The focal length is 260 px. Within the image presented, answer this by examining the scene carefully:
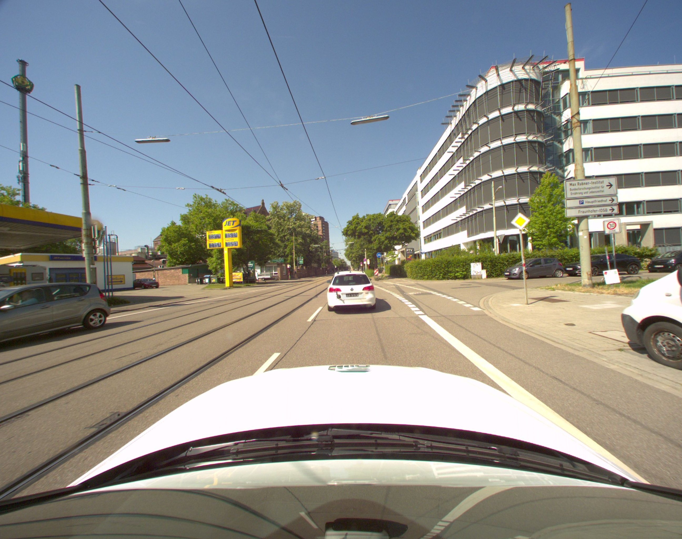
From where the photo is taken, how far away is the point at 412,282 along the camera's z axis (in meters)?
23.7

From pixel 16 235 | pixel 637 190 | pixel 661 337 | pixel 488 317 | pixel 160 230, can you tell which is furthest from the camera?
pixel 160 230

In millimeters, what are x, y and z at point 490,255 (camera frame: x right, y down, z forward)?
(12327, -1011, 21710)

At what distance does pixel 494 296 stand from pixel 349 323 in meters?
6.99

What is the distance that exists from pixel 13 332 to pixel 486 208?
1311 inches

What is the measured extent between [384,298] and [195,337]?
8.09 metres

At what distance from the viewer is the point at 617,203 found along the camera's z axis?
28631 millimetres

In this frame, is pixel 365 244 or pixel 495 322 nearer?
pixel 495 322

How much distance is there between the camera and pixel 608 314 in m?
4.50

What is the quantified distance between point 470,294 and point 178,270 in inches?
1886

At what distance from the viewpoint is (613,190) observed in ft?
93.7

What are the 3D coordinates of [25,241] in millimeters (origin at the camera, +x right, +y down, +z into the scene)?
(-24912, -2042, 19860)

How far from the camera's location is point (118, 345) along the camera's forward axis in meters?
6.04

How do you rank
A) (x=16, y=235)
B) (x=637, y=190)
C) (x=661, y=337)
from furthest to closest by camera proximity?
(x=637, y=190) > (x=16, y=235) > (x=661, y=337)

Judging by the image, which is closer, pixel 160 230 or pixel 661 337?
pixel 661 337

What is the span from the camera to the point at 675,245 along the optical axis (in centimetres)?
344

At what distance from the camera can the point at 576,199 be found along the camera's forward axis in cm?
1101

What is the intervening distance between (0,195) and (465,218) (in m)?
69.2

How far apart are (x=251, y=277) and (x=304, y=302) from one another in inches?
1065

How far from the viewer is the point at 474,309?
335 inches

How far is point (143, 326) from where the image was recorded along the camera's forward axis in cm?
859

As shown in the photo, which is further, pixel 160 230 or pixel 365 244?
pixel 160 230

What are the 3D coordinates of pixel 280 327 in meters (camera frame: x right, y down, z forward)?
(-1.82, 1.63, 7.06)
